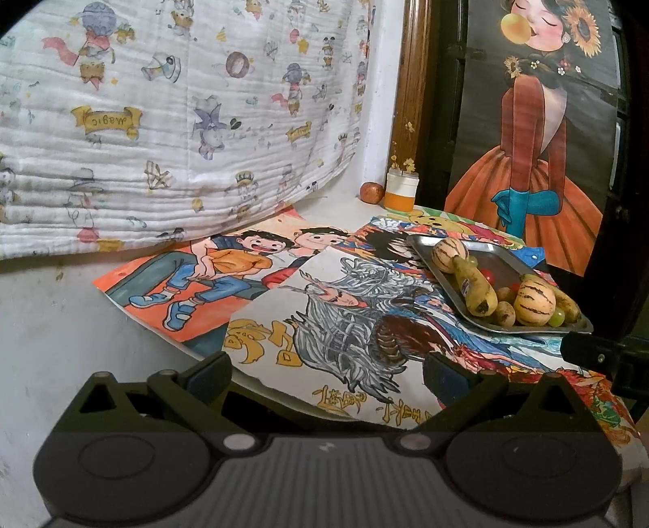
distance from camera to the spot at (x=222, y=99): 286 mm
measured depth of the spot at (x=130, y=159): 220 mm
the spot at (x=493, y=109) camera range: 770 mm
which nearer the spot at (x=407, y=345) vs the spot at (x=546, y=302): the spot at (x=407, y=345)
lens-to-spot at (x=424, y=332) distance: 236 mm
